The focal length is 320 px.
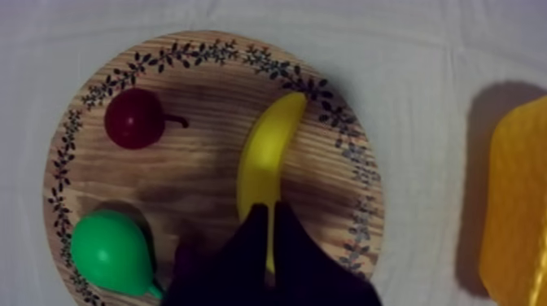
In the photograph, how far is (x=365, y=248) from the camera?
23.9 centimetres

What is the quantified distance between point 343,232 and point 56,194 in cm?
25.8

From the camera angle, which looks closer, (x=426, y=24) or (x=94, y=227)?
(x=94, y=227)

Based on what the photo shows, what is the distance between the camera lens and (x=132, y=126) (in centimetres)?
20.7

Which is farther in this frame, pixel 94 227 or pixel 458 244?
pixel 458 244

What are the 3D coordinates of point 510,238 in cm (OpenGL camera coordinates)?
(17.5, -6.5, -19.1)

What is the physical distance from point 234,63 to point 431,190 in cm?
19.6

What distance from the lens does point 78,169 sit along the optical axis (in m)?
0.24

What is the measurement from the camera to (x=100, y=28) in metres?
0.25

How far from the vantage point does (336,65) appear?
0.25 m

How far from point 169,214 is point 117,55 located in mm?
143

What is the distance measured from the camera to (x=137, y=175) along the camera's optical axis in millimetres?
245

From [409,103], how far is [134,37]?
250 mm

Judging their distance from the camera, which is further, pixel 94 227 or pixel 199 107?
pixel 199 107

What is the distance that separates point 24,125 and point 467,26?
460 mm

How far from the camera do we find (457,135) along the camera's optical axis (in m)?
0.25

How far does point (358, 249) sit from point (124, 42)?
0.27 m

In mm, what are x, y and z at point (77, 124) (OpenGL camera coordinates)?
(-182, 27, -237)

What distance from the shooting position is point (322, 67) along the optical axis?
252mm

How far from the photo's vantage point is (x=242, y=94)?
0.797ft

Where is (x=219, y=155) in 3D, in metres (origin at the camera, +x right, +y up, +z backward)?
(-0.050, -0.001, -0.246)
